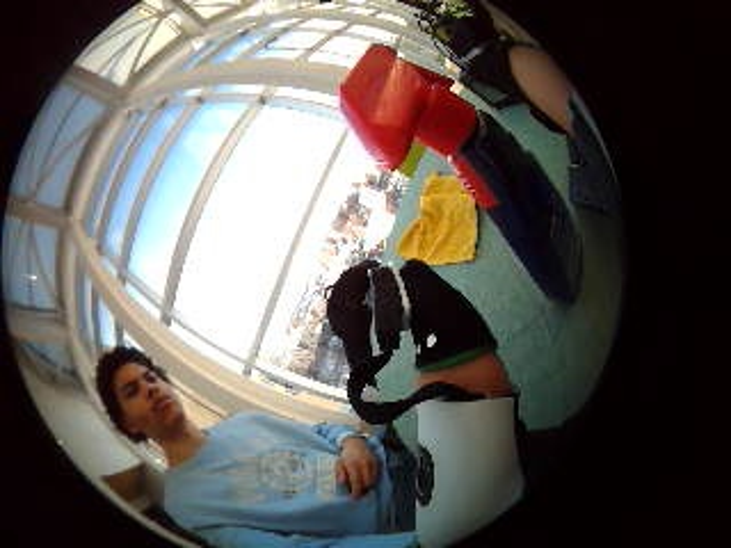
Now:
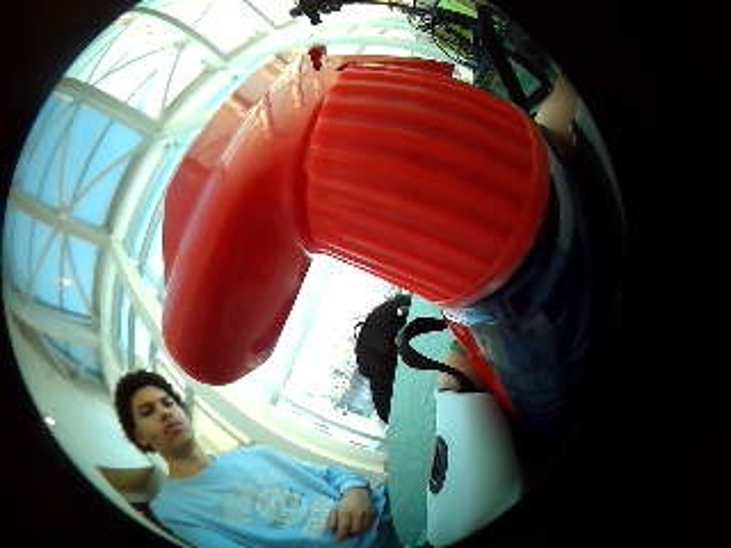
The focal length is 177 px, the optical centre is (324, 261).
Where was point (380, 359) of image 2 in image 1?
[352, 321]
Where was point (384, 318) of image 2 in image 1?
[355, 284]
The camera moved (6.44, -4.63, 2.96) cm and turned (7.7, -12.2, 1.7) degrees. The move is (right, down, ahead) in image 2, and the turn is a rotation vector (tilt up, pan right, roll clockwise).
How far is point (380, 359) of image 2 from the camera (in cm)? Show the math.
In image 1: (352, 321)
Lens distortion: too large to triangulate
Estimated depth ~ 71.1 cm
